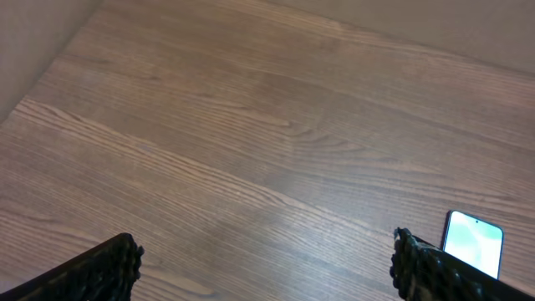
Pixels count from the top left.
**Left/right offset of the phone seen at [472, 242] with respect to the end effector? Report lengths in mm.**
right by 295

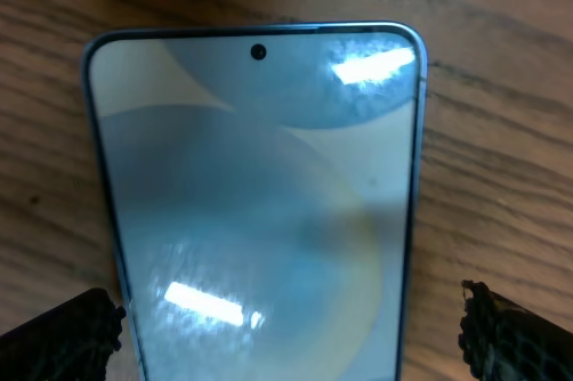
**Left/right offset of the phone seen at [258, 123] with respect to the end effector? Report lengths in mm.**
left by 7

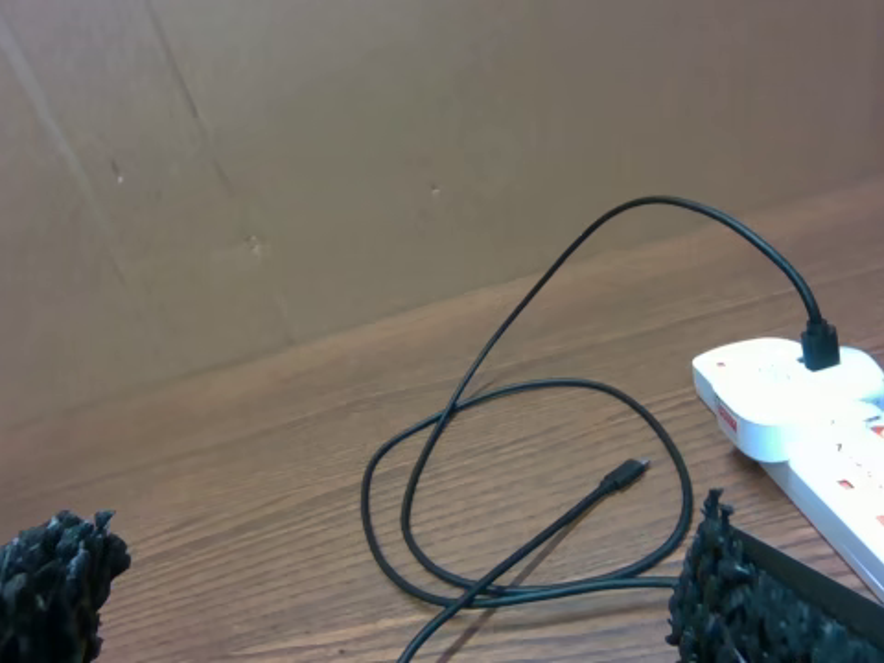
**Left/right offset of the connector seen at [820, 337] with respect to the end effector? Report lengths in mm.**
right by 195

